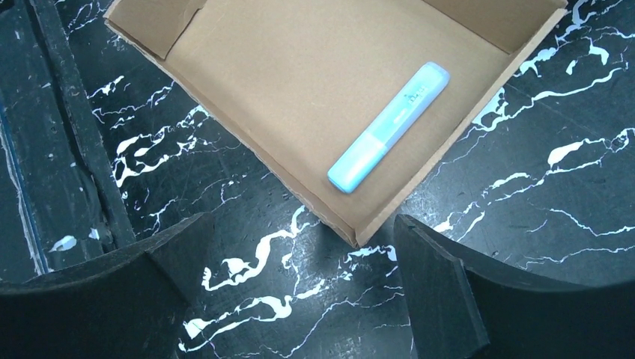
**What is the length of the highlighter seen at (384, 131) at its widest or tallest, whichever is longer, in meters? Tell me briefly.**
Around 0.118m long.

**What's the minimum gripper opening that fits around the highlighter seen at (384, 131), in meters? Answer in a sentence.**
I'd put it at 0.023m.

**What depth does the camera see the highlighter seen at (384, 131) at, in meters? Tell me briefly.**
0.239m from the camera.

**What is the depth value of the box seen at (294, 66), in meters? Tell me briefly.**
Roughly 0.277m.

